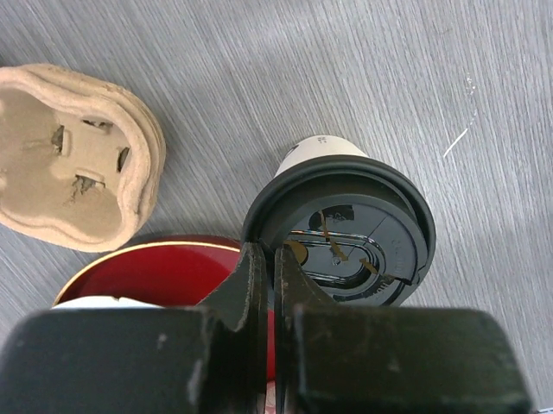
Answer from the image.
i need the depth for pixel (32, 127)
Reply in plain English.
It's 21.1 centimetres away.
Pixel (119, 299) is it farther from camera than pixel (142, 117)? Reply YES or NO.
YES
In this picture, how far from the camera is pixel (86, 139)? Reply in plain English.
Approximately 23.0 centimetres.
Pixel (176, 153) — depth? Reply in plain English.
Around 25.6 centimetres.
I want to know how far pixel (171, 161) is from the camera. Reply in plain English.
Maybe 25.8 centimetres.
